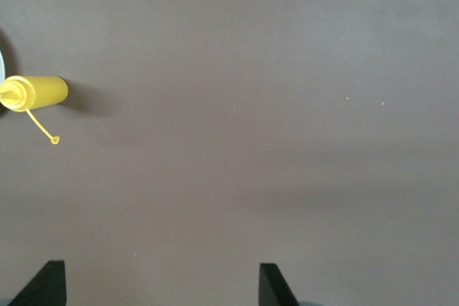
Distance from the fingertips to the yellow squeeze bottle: 14.1 inches.
